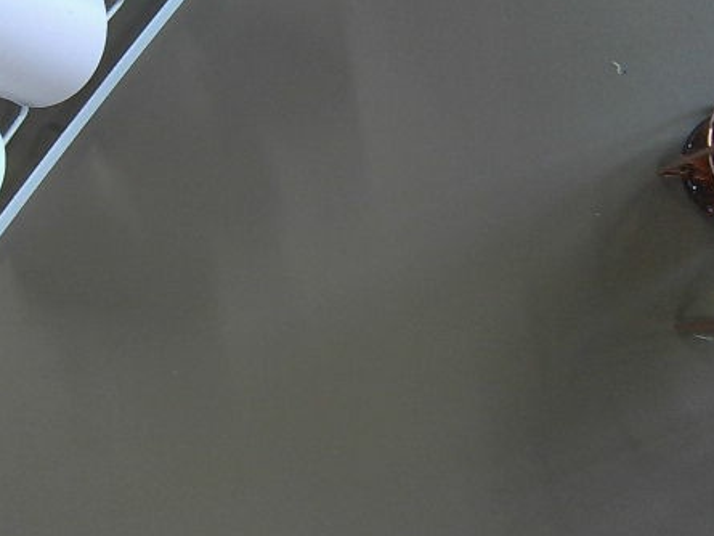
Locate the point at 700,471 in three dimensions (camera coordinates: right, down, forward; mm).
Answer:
(192, 114, 434)

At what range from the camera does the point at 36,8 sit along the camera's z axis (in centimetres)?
29.8

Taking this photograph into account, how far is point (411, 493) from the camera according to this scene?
0.417m

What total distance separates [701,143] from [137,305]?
32.5 centimetres

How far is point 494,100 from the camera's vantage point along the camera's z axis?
0.450 metres

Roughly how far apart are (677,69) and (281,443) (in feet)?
1.054

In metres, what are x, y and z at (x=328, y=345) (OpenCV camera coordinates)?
(-0.016, 0.044, 0.423)

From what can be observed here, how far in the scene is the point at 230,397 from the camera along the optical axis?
0.415 m

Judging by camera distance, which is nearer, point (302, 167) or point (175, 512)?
point (175, 512)

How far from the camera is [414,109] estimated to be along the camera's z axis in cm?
44.5

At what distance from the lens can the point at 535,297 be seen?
1.435 feet

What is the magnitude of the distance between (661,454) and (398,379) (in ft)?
0.502

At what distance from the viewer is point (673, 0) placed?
1.534 ft

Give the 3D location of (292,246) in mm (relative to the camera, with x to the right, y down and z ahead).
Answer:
(-37, -12, 428)

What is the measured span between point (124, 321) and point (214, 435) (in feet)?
0.269

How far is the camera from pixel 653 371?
0.438 metres

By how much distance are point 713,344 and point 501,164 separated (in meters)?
0.158

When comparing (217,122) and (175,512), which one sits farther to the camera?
(217,122)

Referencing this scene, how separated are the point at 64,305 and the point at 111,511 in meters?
0.117

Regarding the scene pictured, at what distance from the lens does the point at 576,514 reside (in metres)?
0.424
